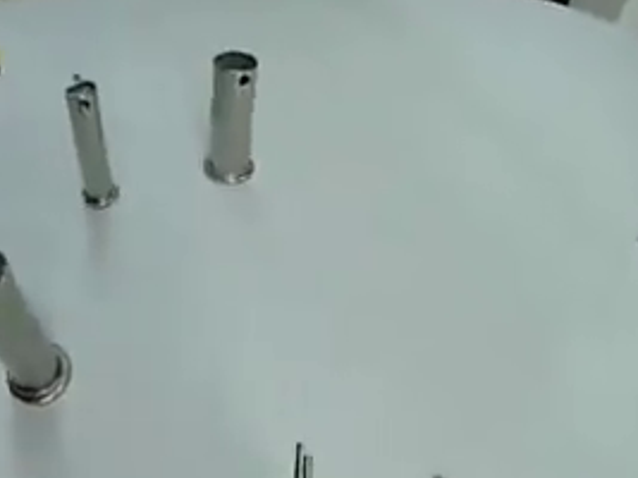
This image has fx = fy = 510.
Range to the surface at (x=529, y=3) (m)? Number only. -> 0.64
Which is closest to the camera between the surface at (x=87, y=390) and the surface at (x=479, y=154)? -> surface at (x=87, y=390)
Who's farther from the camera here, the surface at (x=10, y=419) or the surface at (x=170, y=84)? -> surface at (x=170, y=84)
